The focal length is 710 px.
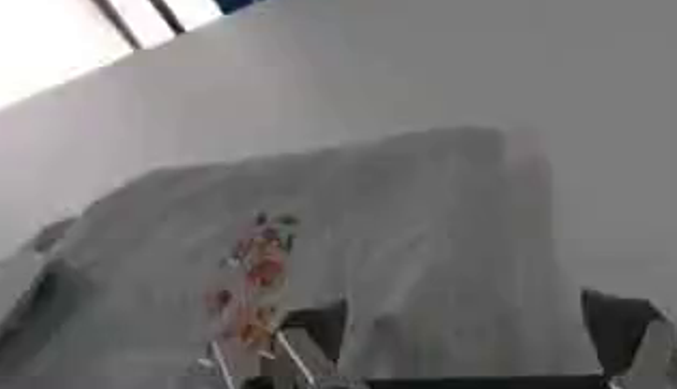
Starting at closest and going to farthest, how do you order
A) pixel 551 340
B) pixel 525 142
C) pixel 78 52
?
pixel 551 340
pixel 525 142
pixel 78 52

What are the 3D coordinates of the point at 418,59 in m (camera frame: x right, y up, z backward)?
(0.044, 0.074, -0.384)

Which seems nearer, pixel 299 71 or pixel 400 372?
pixel 400 372

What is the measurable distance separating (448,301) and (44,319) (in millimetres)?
203

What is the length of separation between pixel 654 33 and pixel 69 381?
29.7cm

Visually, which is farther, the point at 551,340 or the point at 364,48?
the point at 364,48

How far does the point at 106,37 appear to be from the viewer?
2.377 m

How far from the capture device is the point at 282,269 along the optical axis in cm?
31.0

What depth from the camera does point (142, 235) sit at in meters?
0.368

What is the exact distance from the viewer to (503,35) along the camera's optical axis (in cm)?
35.8

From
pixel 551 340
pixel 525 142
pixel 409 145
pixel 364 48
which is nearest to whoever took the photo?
pixel 551 340

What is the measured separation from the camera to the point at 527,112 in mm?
309

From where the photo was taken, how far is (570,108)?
296 mm

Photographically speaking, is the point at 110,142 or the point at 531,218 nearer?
the point at 531,218

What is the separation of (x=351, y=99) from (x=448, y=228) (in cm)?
12.8

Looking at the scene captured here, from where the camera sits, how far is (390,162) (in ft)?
1.089

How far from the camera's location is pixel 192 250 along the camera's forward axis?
344mm

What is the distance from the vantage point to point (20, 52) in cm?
250.4

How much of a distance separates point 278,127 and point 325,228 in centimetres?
10.9

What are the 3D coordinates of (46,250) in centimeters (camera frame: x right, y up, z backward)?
(-15.3, -2.9, -40.9)

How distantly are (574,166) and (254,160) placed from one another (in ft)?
0.553

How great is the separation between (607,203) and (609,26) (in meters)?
0.111

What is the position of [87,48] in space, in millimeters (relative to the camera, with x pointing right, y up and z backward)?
(-800, 475, -2432)
